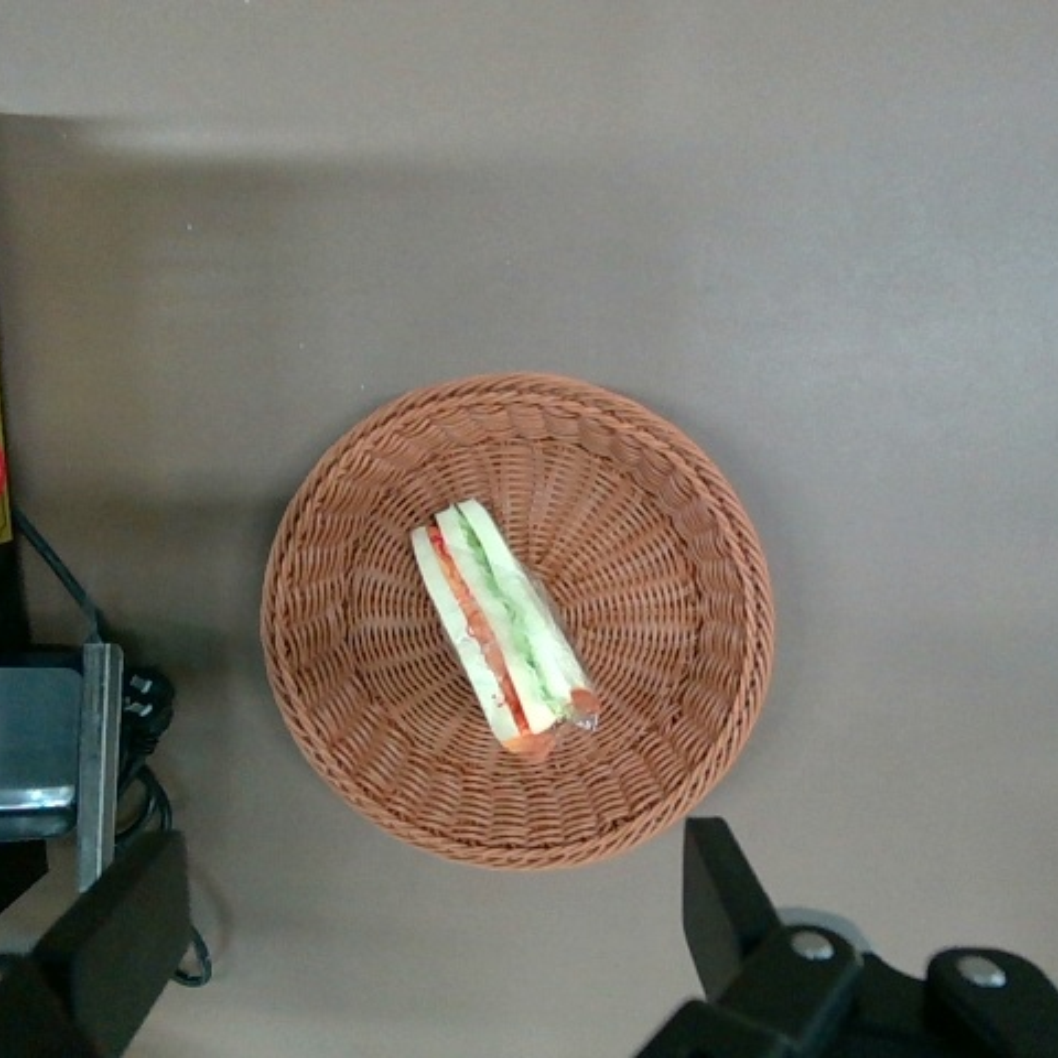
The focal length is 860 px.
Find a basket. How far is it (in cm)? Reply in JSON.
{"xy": [666, 728], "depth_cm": 53.3}
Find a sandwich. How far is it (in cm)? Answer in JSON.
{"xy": [497, 629], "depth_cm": 44.8}
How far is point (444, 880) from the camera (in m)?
0.58
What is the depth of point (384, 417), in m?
0.47
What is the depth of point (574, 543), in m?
0.52
